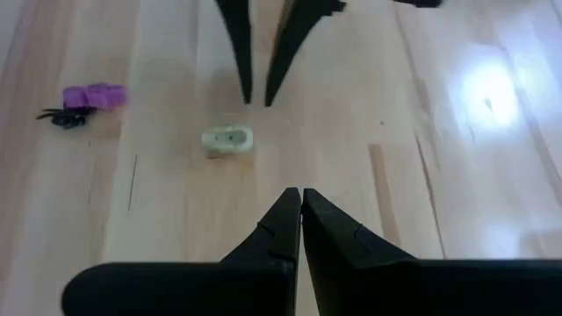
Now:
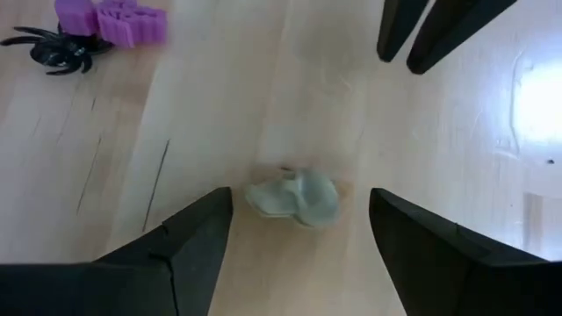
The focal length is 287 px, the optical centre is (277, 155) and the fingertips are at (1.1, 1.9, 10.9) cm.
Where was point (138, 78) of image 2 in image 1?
[113, 125]
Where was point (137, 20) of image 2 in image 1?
[108, 92]
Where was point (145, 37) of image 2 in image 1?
[113, 101]
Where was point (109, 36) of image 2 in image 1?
[94, 103]
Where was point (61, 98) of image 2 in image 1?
[69, 143]
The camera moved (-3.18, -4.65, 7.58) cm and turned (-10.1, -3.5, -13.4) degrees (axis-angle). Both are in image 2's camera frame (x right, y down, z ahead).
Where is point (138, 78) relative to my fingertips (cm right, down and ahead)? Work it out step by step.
Match in image 1: (113, 125)
Lens distortion: small
With the camera's turn undone = (113, 125) rotated by (10.1, 3.5, 13.4) degrees = (146, 38)
Disparity in y = 38 - 78 = -40 px
Pixels from centre = 38 - 155 = -117 px
Depth = (focal length · move down - pixels from centre · move ahead) / disparity = (287 · (-4.65) - (-117) · 7.58) / (-40) = (-1334.55 - (-886.86)) / (-40) = -447.69 / (-40) = 11.2 cm
Right of the camera = (x - centre x) · depth / focal length = (138 - 277) · 11.2 / 287 = -5.4 cm
Down from the camera = (y - centre y) · depth / focal length = (78 - 155) · 11.2 / 287 = -3.0 cm
From the fingertips = (right, down, depth) - fingertips = (-5.4, -3.0, 11.2) - (1.1, 1.9, 10.9) = (-6.5, -4.9, 0.3) cm
Between the fingers? no
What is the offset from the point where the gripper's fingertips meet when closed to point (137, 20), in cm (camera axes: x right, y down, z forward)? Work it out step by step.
Match in image 1: (108, 92)
Lens distortion: small
With the camera's turn undone = (108, 92) rotated by (10.1, 3.5, 13.4) degrees = (146, 2)
Disparity in y = 2 - 20 = -18 px
Pixels from centre = 2 - 155 = -153 px
Depth = (focal length · move down - pixels from centre · move ahead) / disparity = (287 · (-4.65) - (-153) · 7.58) / (-18) = (-1334.55 - (-1159.74)) / (-18) = -174.81 / (-18) = 9.7 cm
Right of the camera = (x - centre x) · depth / focal length = (137 - 277) · 9.7 / 287 = -4.7 cm
Down from the camera = (y - centre y) · depth / focal length = (20 - 155) · 9.7 / 287 = -4.6 cm
From the fingertips = (right, down, depth) - fingertips = (-4.7, -4.6, 9.7) - (1.1, 1.9, 10.9) = (-5.8, -6.5, -1.2) cm
Between the fingers? no
